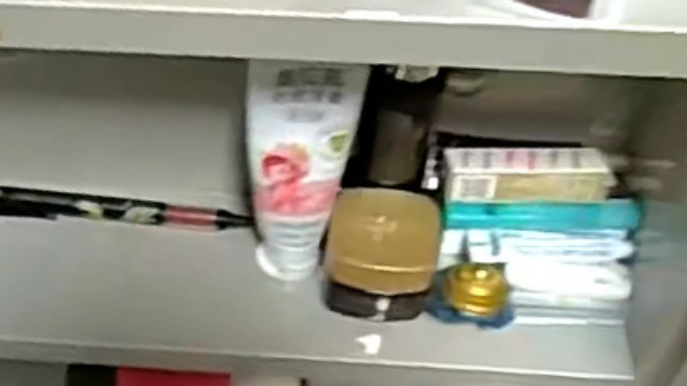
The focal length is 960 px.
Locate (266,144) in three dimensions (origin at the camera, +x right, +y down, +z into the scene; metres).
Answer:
(-0.030, -0.018, 0.373)

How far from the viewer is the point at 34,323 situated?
18.32 inches

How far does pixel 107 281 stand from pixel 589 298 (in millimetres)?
229

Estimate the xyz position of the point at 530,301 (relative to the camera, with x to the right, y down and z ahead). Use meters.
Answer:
(0.076, 0.046, 0.415)

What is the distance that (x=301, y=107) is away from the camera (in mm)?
362

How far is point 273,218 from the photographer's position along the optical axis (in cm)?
39.1

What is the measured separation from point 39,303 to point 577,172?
0.26m

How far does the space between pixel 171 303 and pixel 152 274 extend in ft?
0.06

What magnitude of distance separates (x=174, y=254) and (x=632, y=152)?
0.22 metres

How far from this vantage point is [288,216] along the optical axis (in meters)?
0.39

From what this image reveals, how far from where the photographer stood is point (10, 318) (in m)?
0.46

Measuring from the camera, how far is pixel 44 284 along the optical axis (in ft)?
1.54

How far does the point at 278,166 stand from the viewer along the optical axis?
0.38 meters

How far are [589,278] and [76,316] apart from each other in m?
0.24

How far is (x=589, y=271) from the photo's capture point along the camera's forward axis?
0.42 m

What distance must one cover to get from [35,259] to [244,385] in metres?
0.13

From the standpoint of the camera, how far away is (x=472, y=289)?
0.40 metres

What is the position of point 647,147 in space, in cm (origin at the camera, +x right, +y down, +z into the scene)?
(12.5, -1.7, 43.3)
